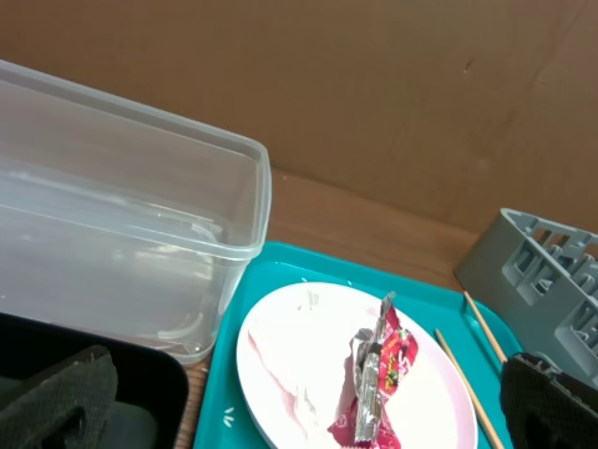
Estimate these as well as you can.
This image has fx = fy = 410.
finger-to-small pinkish-white plate @ (x=431, y=413) gap: 10.2 inches.
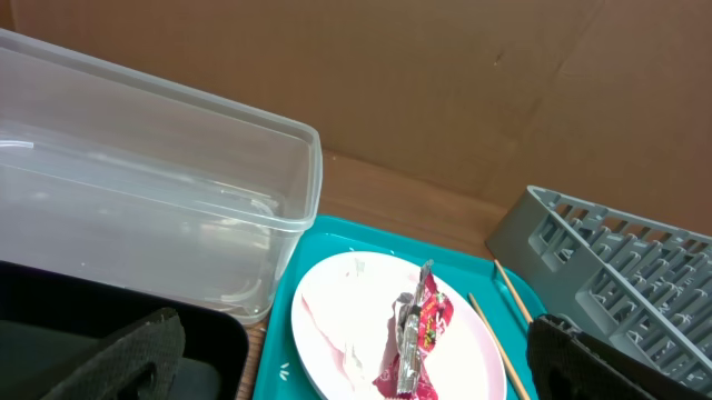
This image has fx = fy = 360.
finger-to-small pinkish-white plate @ (x=465, y=368) gap: 10.2 inches.
